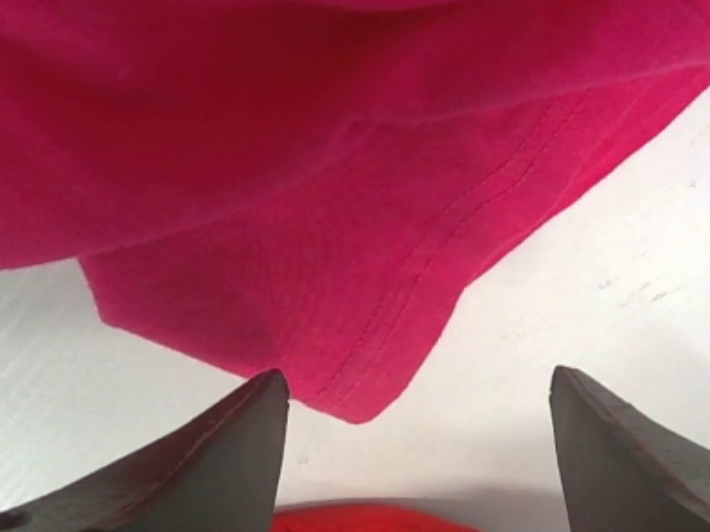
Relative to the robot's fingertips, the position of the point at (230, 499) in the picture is lower.
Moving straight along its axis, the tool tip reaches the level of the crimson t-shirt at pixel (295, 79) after 2.7 cm.
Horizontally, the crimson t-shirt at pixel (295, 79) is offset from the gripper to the left.
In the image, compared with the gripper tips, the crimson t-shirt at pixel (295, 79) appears higher.
